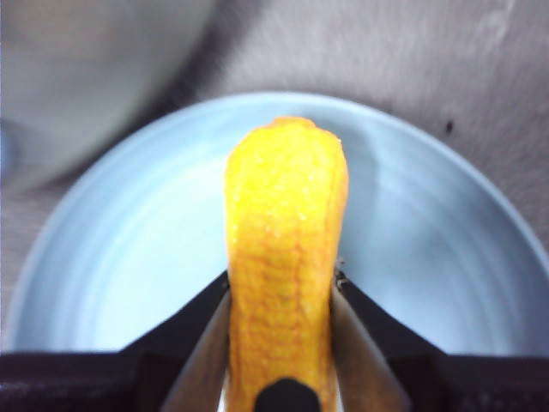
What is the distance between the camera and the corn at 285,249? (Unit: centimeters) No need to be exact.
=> Roughly 11 centimeters.
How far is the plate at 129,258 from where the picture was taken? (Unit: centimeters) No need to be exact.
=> 16 centimeters or so.
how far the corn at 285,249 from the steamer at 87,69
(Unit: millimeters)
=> Approximately 85 millimeters.
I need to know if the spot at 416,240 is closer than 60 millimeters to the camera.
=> no
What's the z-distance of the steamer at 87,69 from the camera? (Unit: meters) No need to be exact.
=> Approximately 0.12 meters.
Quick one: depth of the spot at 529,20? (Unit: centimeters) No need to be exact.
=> Roughly 15 centimeters.
